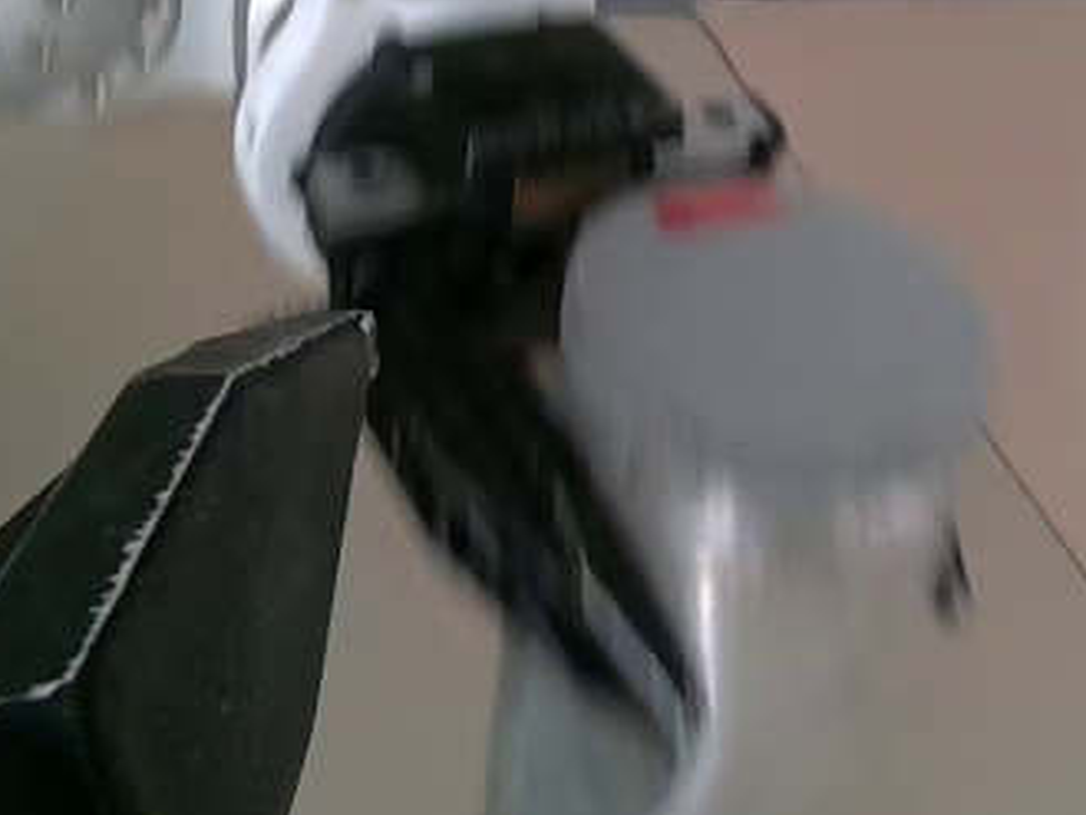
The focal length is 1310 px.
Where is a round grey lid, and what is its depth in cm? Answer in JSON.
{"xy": [757, 315], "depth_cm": 13.6}
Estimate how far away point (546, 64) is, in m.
0.177
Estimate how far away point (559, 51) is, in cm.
17.9
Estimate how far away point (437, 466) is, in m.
0.145
